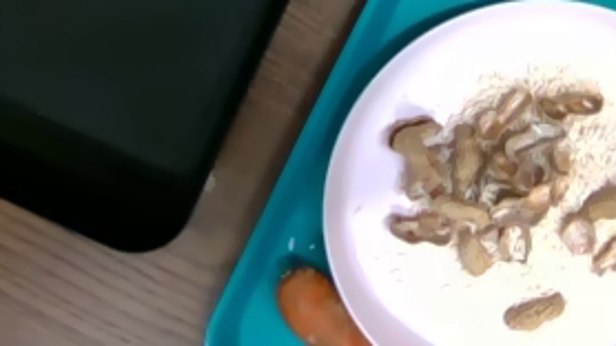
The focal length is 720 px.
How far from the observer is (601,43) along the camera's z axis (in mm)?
306

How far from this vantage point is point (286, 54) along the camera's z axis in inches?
12.84

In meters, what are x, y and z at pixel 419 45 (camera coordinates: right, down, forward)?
(0.048, -0.054, 0.301)

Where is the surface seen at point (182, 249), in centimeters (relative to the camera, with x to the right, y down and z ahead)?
(-5.9, 3.5, 34.9)

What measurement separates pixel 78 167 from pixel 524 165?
0.20 metres

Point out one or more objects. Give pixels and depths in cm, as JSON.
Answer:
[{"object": "teal tray", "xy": [295, 222], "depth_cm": 34.1}, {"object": "plate", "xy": [532, 200], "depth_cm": 29.6}]

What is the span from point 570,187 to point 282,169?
0.12 m

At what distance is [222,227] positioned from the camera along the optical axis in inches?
13.61

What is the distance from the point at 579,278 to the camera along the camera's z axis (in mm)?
335

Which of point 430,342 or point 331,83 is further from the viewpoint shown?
point 430,342

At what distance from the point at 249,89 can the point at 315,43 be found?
3.7 centimetres

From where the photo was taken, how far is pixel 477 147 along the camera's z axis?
1.030 feet

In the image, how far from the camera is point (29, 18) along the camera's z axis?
322 mm

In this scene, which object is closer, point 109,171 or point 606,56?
point 606,56

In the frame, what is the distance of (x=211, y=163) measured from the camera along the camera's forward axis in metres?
0.33

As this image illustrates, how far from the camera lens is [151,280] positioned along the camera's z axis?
1.157 ft
